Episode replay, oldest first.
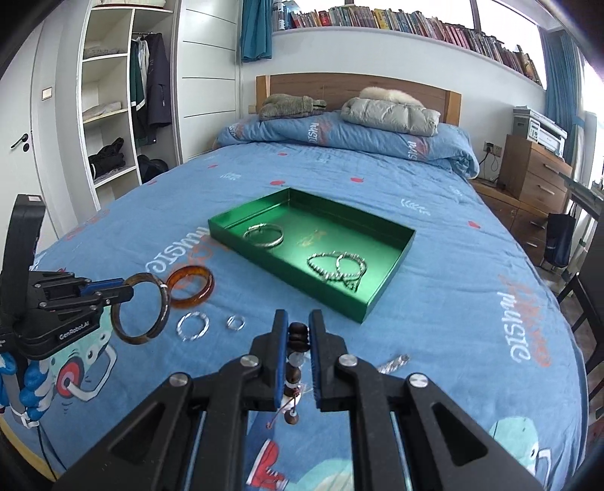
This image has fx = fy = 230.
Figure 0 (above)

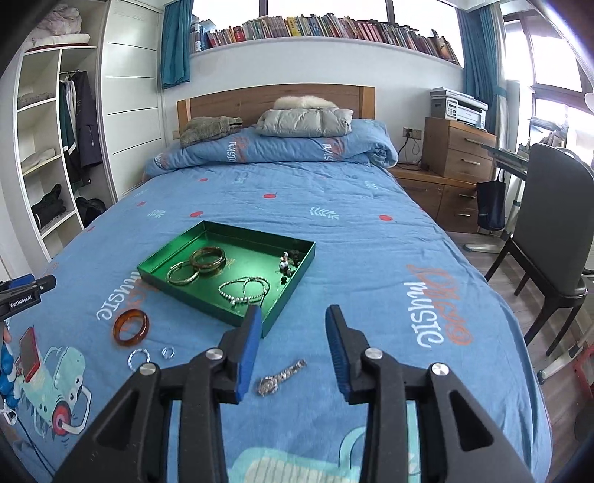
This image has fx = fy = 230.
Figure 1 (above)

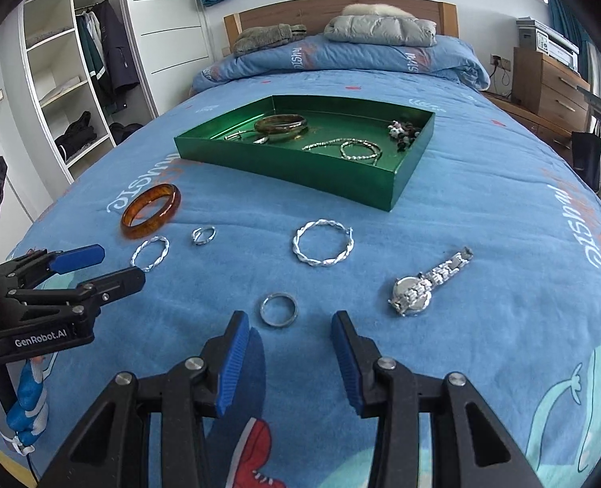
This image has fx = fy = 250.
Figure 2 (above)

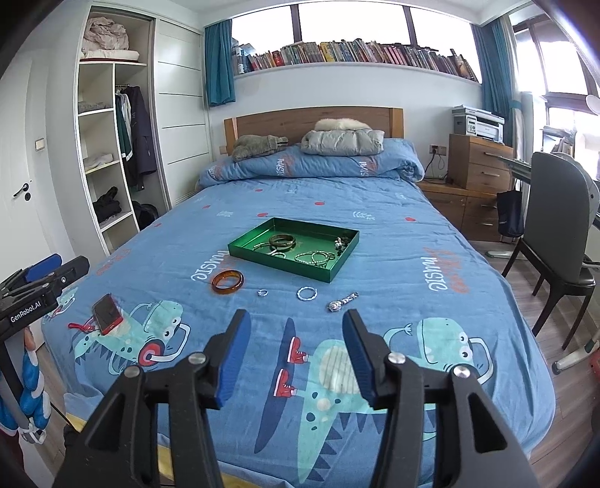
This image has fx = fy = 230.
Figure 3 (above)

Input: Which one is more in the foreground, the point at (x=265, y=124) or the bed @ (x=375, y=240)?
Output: Looks like the bed @ (x=375, y=240).
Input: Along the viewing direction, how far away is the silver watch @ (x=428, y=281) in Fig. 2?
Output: That's 0.126 metres.
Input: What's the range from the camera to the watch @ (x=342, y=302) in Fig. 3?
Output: The watch @ (x=342, y=302) in Fig. 3 sits about 0.429 metres away.
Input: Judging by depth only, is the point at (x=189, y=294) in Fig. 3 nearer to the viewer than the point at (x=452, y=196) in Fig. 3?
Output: Yes.
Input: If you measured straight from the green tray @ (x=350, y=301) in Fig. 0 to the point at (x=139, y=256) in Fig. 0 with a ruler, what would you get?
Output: I'd say 0.368 metres.
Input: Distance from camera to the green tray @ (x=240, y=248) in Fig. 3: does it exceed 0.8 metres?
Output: No.
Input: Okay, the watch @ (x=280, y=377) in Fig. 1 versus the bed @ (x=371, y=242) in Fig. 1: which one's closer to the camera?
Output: the watch
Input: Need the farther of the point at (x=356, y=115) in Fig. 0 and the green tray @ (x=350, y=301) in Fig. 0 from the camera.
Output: Farther: the point at (x=356, y=115) in Fig. 0
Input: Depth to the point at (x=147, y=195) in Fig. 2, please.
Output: Somewhere near 0.240 metres.
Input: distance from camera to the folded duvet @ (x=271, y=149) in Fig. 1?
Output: Its depth is about 1.173 metres.
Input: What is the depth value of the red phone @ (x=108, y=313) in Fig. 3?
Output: I'd say 0.432 metres.
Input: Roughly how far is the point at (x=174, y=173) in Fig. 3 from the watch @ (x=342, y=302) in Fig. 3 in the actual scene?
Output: The distance is about 1.724 metres.
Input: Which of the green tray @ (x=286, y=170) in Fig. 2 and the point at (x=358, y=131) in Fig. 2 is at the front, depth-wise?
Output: Pretty sure it's the green tray @ (x=286, y=170) in Fig. 2.
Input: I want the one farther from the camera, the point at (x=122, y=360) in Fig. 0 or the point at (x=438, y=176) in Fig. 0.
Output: The point at (x=438, y=176) in Fig. 0 is further.
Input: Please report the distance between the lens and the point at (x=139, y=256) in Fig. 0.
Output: I'd estimate 0.353 metres.
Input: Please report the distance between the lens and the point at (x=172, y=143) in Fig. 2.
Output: It's about 0.392 metres away.
